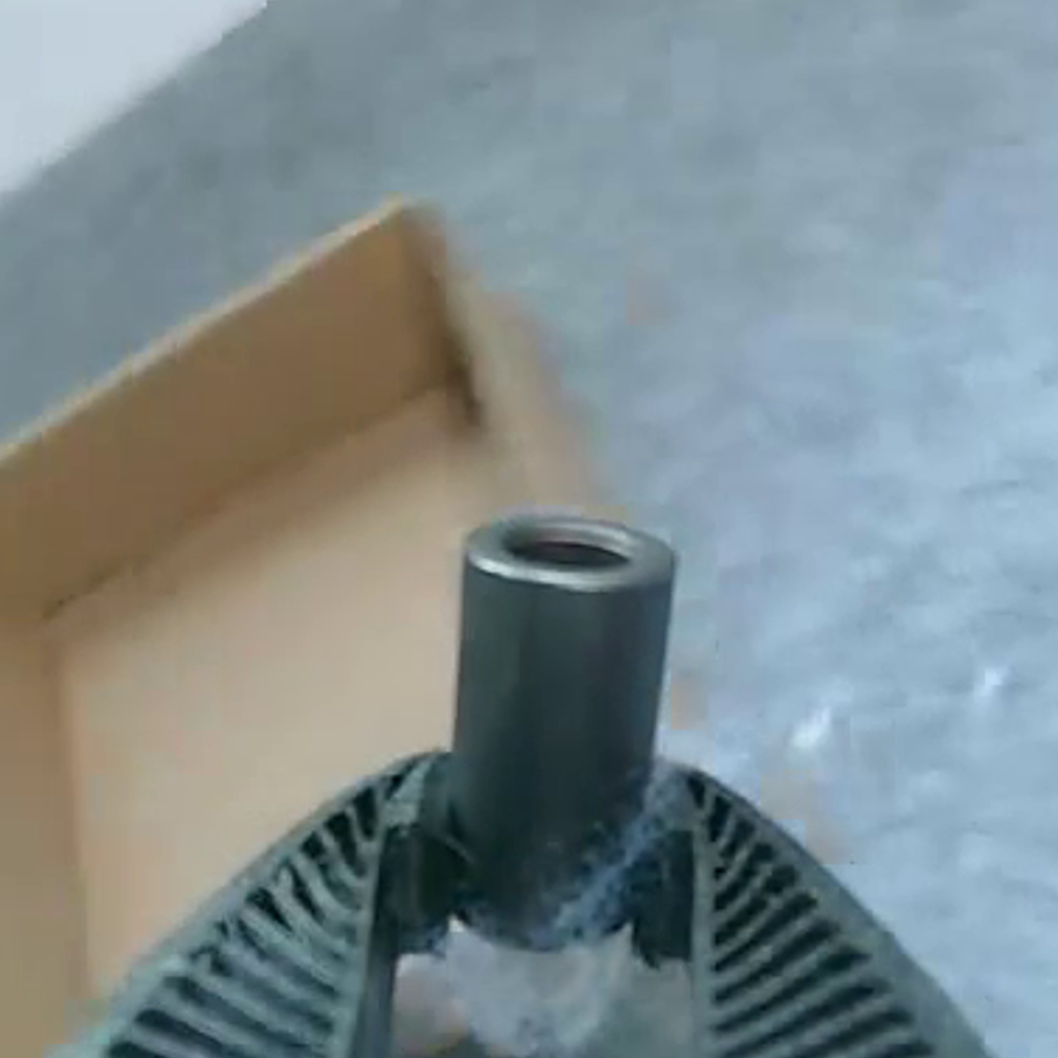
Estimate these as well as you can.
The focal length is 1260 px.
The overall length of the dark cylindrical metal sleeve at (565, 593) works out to 39 mm.
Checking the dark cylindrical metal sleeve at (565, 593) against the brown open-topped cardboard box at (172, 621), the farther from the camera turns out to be the brown open-topped cardboard box.
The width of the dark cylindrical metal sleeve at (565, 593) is 18 mm.
